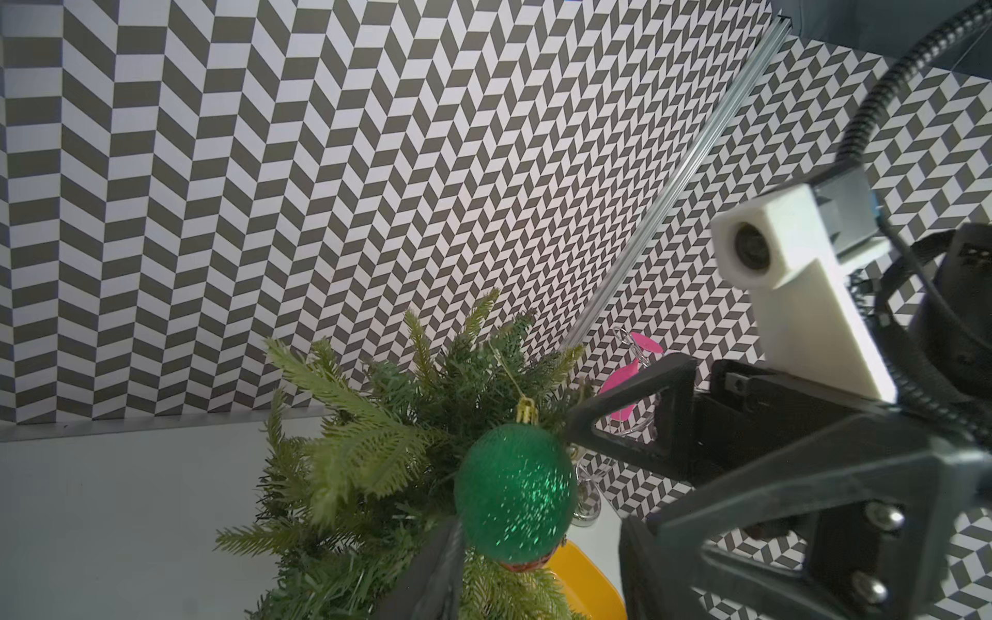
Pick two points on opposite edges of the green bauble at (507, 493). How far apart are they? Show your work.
True span: about 5.7 cm
Edges: (455, 493), (576, 493)
Apparent span = 576 - 455 = 121 px
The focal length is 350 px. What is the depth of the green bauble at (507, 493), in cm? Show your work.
Distance from the camera = focal length * true span / apparent span = 350 * 5.7 / 121 = 16.5 cm
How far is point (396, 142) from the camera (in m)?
0.411
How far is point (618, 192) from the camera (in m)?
0.704
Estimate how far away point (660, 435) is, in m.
0.193
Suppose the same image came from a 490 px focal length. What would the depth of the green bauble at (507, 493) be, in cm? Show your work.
Distance from the camera = focal length * true span / apparent span = 490 * 5.7 / 121 = 23.1 cm
